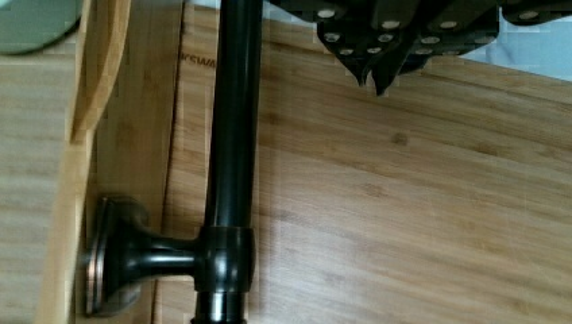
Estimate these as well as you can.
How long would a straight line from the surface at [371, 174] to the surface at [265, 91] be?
Around 8.9 centimetres, point to point.
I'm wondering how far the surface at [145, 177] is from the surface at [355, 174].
It's about 12.6 centimetres.
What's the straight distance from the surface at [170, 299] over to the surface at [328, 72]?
About 17.6 centimetres apart.
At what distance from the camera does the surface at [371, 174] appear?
26.5 centimetres from the camera.
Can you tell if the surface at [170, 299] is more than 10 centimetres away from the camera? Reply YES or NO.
YES
